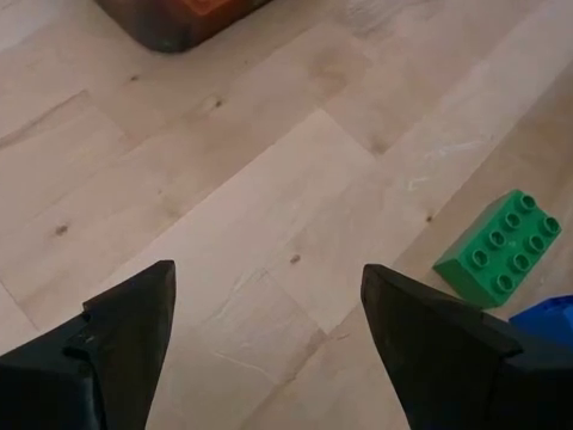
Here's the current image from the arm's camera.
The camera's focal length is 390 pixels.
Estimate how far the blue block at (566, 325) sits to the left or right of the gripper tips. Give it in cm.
right by 15.0 cm
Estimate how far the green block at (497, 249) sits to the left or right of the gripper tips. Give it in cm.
right by 12.7 cm
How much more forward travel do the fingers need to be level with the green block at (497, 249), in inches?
3.4 in
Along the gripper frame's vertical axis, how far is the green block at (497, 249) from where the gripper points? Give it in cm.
down by 2.8 cm
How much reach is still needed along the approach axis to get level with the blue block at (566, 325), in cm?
6.0 cm
